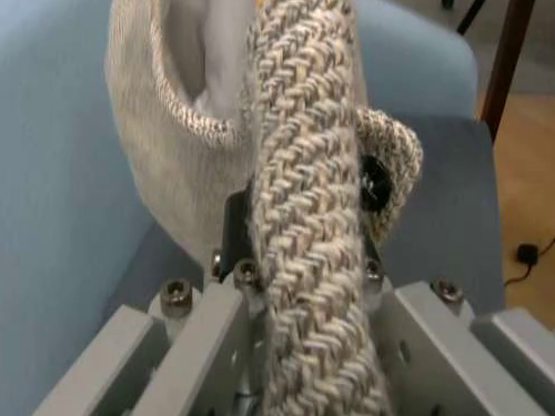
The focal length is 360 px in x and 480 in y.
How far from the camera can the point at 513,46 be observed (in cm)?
90.2

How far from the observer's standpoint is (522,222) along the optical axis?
1.122 metres

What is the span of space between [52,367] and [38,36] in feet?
1.228

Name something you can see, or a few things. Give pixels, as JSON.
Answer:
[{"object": "thick woven fabric", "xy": [313, 199]}]

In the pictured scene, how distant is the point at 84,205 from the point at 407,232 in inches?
20.51

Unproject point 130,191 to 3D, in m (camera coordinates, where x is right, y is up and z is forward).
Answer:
(-0.277, 0.023, 0.656)

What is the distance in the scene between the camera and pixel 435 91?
701 millimetres

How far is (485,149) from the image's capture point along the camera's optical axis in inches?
26.71

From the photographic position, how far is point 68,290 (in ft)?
1.802

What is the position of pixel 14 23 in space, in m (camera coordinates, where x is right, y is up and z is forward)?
(-0.349, 0.184, 0.442)

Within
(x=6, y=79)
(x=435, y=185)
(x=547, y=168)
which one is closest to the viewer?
(x=6, y=79)

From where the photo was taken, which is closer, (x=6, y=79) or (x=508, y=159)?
(x=6, y=79)

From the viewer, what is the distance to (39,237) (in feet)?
1.618

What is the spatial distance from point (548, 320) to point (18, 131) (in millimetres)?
1177

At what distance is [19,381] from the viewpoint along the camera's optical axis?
486 mm

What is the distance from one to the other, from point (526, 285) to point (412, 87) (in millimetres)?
604

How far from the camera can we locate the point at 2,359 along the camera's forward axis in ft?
1.508

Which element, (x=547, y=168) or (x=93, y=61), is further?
(x=547, y=168)
